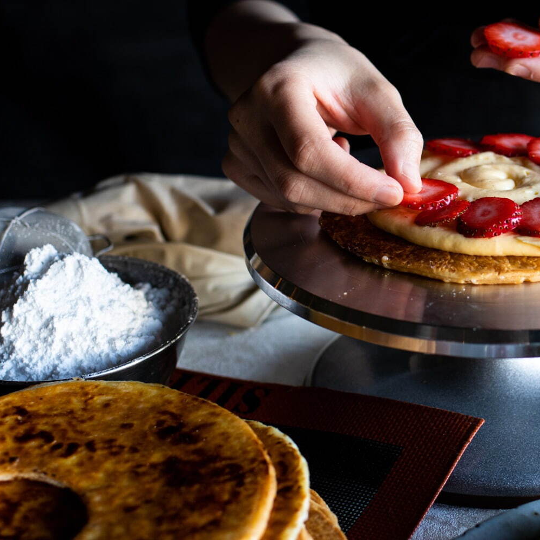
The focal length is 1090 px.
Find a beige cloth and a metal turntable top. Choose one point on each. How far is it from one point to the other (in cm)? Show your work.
Beige cloth: at (180, 235), depth ≈ 86.4 cm
Metal turntable top: at (523, 311), depth ≈ 56.6 cm
Difference in the image plane ≈ 23.9 cm
Depth difference = 86.4 − 56.6 = 29.8 cm
Distance = √(difference in the image plane² + depth difference²) = √(23.9² + 29.8²) = 38.2 cm
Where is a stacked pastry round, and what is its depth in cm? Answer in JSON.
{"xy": [508, 214], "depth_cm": 61.6}
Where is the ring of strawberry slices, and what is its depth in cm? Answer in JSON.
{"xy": [522, 218], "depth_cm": 62.1}
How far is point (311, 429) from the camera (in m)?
0.632
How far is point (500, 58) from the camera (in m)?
0.713
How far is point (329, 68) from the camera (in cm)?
67.1
